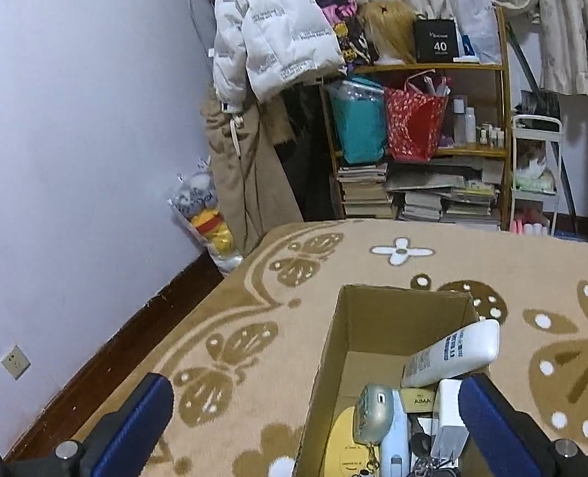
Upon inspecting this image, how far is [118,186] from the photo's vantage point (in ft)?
3.770

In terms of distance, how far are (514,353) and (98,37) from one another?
4.955ft

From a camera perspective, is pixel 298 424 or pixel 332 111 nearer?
pixel 298 424

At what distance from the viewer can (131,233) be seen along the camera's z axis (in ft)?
3.977

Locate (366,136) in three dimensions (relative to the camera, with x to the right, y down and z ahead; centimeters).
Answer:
(25.7, -37.7, 118.3)

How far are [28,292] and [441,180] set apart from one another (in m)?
1.549

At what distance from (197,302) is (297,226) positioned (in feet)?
2.801

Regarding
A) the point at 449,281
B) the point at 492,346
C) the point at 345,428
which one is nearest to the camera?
the point at 492,346

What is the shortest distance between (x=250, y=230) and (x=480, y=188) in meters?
0.941

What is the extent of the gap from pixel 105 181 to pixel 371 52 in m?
1.097

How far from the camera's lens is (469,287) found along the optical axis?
0.475 m

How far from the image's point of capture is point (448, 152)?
1.137 metres

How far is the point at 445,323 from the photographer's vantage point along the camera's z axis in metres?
0.349

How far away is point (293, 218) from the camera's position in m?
1.394

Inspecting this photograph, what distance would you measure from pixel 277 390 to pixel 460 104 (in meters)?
1.173

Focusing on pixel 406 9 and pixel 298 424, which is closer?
pixel 298 424

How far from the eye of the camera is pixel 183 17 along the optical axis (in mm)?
1281

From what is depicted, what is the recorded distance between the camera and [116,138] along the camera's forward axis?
112.1 centimetres

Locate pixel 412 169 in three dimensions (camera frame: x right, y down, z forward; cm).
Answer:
(47.5, -28.9, 130.0)

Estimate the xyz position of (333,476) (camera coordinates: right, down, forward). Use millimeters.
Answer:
(35, 228, 267)

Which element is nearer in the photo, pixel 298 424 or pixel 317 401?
pixel 317 401

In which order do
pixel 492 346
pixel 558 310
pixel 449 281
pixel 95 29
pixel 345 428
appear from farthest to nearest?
pixel 95 29, pixel 449 281, pixel 558 310, pixel 345 428, pixel 492 346

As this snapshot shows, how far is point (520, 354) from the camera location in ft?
1.134
